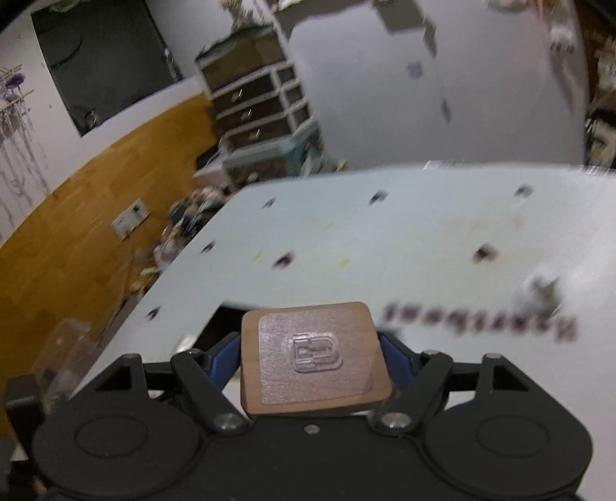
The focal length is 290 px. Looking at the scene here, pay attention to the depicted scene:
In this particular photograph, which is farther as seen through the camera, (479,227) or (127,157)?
(127,157)

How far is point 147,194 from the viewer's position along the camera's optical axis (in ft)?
3.466

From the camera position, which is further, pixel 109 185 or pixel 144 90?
pixel 144 90

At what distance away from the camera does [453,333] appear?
0.836ft

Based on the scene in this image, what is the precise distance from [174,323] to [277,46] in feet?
3.526

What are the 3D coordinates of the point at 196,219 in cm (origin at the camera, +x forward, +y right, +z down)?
(100.2, -44.4, -17.8)

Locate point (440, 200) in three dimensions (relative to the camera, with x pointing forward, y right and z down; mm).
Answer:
(416, 200, -106)

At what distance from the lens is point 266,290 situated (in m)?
0.403

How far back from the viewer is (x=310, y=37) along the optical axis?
0.854m

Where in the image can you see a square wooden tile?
[314,358]

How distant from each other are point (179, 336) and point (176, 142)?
111.0 centimetres

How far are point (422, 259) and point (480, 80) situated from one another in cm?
86.7

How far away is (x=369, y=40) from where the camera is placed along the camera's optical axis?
0.789 m

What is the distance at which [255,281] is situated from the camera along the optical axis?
16.84 inches

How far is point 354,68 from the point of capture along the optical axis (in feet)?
2.951

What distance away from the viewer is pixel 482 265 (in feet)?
0.978

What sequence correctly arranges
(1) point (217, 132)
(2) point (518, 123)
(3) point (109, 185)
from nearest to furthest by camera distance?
(2) point (518, 123), (3) point (109, 185), (1) point (217, 132)

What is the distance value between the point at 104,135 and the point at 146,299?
2.805ft
